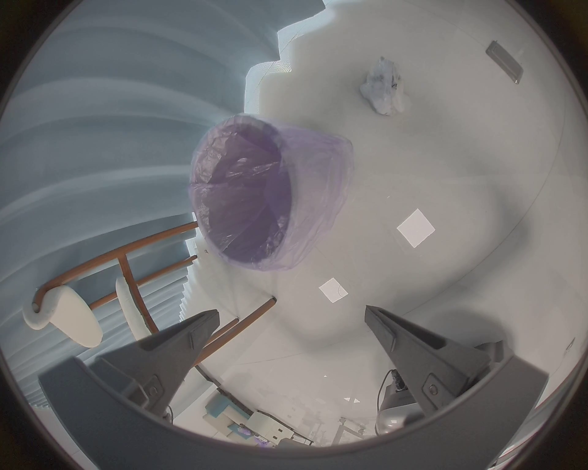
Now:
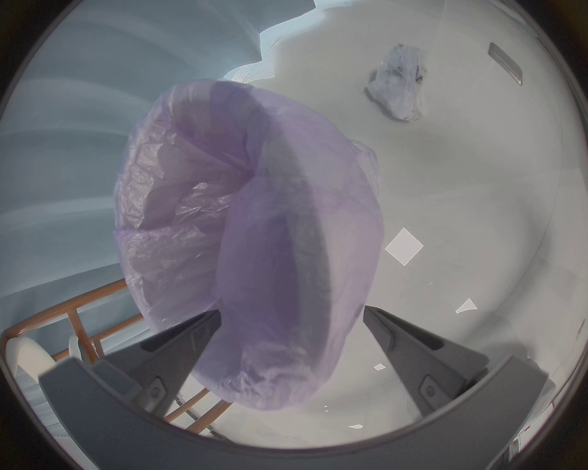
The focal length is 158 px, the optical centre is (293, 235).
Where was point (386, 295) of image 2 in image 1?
[364, 244]
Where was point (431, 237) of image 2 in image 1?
[399, 203]
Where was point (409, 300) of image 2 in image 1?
[382, 250]
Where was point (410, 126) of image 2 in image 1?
[391, 119]
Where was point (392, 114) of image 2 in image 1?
[376, 110]
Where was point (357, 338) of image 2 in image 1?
[343, 278]
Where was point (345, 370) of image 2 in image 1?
[334, 308]
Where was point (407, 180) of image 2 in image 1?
[383, 159]
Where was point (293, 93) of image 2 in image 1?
[304, 89]
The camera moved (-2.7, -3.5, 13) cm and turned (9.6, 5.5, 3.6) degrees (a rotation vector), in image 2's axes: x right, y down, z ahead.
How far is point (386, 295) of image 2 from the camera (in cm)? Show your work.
Match in image 1: (364, 244)
Lens distortion: too large to triangulate
Depth ≈ 25.9 cm
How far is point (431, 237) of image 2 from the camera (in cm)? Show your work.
Match in image 1: (399, 203)
Lens distortion: too large to triangulate
Depth ≈ 21.7 cm
